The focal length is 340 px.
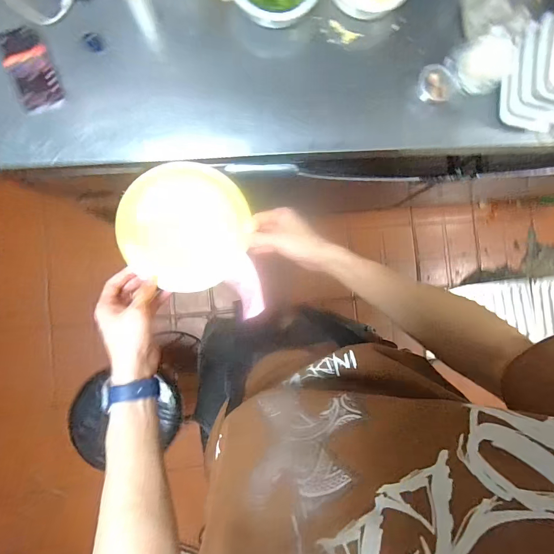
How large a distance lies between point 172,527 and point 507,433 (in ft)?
1.19

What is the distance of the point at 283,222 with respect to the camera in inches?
18.73

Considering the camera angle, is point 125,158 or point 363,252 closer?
point 125,158

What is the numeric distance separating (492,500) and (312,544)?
0.12 m

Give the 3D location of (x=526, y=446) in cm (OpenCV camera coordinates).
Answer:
(15.4, 10.4, 20.1)

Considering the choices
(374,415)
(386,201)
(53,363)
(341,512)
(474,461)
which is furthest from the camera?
(53,363)

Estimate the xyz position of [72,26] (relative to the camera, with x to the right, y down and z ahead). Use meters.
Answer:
(-0.367, -0.457, 0.653)

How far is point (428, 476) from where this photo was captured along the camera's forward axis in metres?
0.21

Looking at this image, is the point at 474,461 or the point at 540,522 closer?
the point at 540,522

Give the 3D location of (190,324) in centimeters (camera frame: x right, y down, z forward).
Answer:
(-34.5, 18.9, 145.2)

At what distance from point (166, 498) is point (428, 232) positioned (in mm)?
1396

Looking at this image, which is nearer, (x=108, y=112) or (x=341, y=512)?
(x=341, y=512)

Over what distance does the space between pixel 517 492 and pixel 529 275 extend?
5.617 feet

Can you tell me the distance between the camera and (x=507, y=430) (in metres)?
0.21

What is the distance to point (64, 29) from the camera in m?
0.65

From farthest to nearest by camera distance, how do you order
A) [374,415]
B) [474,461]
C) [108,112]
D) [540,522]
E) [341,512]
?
[108,112] → [374,415] → [341,512] → [474,461] → [540,522]

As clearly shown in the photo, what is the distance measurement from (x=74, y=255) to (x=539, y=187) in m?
2.01

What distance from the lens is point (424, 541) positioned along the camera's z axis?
7.35 inches

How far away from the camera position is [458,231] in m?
1.48

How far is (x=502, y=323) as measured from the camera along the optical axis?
1.179ft

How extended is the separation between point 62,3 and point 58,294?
1.20 meters

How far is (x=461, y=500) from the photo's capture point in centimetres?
19.3

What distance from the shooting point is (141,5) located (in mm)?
630
